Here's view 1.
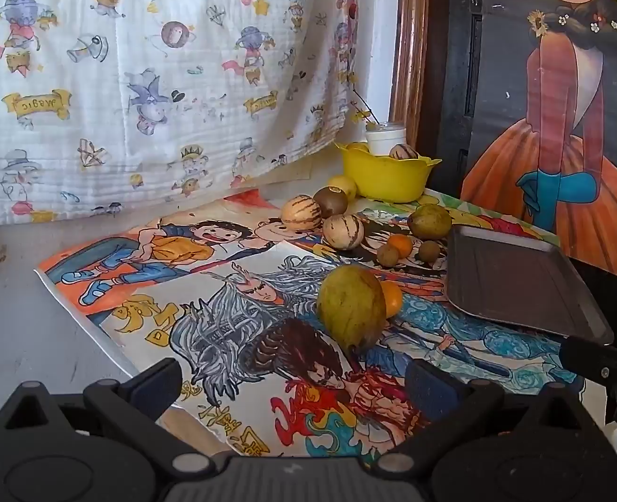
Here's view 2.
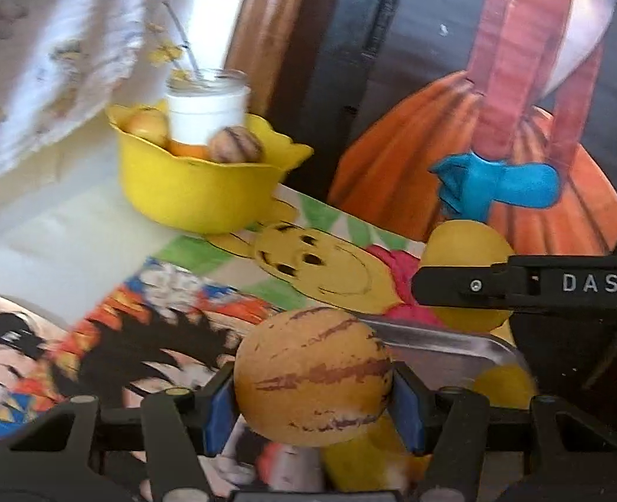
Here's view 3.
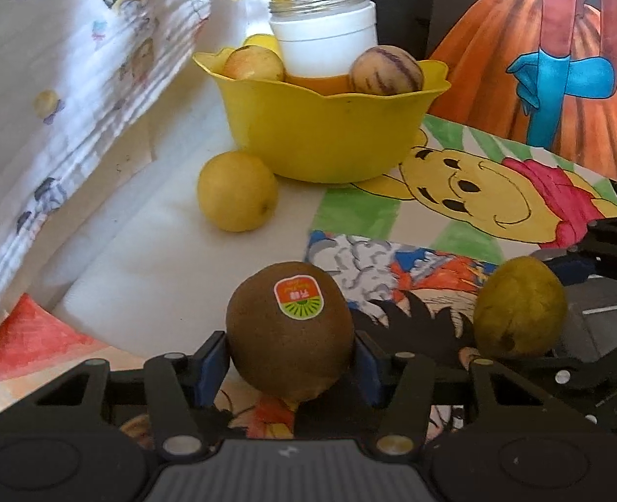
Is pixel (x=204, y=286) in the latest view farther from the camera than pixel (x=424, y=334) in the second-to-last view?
No

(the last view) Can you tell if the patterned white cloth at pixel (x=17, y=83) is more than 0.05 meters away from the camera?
Yes

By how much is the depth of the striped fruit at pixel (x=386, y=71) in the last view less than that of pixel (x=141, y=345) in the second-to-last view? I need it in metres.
0.078 meters

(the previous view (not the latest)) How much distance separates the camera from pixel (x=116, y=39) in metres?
Approx. 0.366 meters

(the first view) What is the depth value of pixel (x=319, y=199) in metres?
Approx. 0.532 meters

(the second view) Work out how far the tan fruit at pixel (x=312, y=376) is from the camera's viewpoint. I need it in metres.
Approx. 0.115 meters

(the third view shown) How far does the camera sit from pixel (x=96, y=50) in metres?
Approx. 0.150 meters

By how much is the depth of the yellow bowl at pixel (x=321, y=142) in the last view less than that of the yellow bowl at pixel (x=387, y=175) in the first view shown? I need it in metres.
0.377 meters

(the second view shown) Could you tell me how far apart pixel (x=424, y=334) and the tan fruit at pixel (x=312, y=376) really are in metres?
Approx. 0.285 meters

